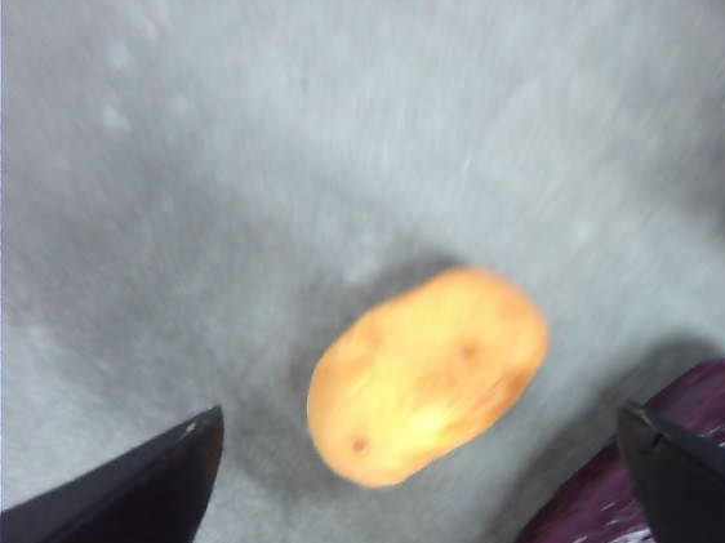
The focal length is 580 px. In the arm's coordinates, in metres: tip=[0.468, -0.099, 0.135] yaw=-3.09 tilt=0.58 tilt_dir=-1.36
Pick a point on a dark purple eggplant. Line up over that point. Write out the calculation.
Dark purple eggplant: pixel (586, 542)
Spot straight below the gripper: (444, 425)
Gap right in the image ~ 0.047 m
Gap up in the image ~ -0.040 m
Image right, in the arm's axes = (cos(yaw), sin(yaw)) = (cos(-3.09), sin(-3.09)) = (-0.999, -0.052)
Image up, in the arm's axes = (-sin(yaw), cos(yaw)) = (0.052, -0.999)
Move = gap right * image right + gap up * image up = 0.047 * (-0.999, -0.052) + (-0.040) * (0.052, -0.999) = (-0.049, 0.038) m
Target = tip + move = (0.468, -0.099) + (-0.049, 0.038) = (0.419, -0.061) m
Length of the move = sqrt((-0.049)**2 + 0.038**2) = 0.062 m
Already lined up (within 0.02 m)? 0.062 >= 0.02, so no
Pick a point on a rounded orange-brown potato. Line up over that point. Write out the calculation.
Rounded orange-brown potato: pixel (440, 359)
Spot straight below the gripper: (444, 425)
Gap right in the image ~ -0.001 m
Gap up in the image ~ 0.023 m
Image right, in the arm's axes = (cos(yaw), sin(yaw)) = (cos(-3.09), sin(-3.09)) = (-0.999, -0.052)
Image up, in the arm's axes = (-sin(yaw), cos(yaw)) = (0.052, -0.999)
Move = gap right * image right + gap up * image up = -0.001 * (-0.999, -0.052) + 0.023 * (0.052, -0.999) = (0.002, -0.023) m
Target = tip + move = (0.468, -0.099) + (0.002, -0.023) = (0.470, -0.122) m
Length of the move = sqrt(0.002**2 + (-0.023)**2) = 0.023 m
Already lined up (within 0.02 m)? 0.023 >= 0.02, so no
